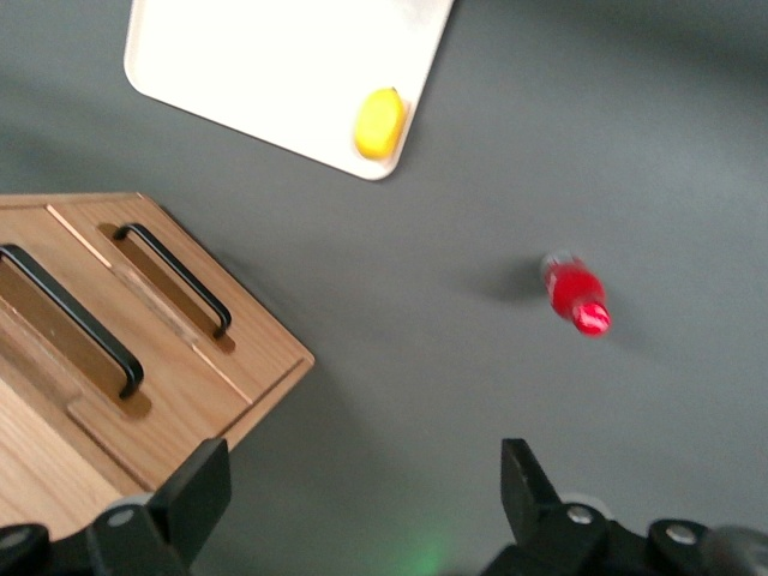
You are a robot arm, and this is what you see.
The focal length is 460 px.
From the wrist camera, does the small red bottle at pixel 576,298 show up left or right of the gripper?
Right, that's it.

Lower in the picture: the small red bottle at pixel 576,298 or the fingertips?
In the picture, the fingertips appear lower than the small red bottle at pixel 576,298.

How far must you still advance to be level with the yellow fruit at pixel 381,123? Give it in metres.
The yellow fruit at pixel 381,123 is 0.388 metres ahead.

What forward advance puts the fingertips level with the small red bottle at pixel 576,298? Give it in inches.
10.4 inches forward.

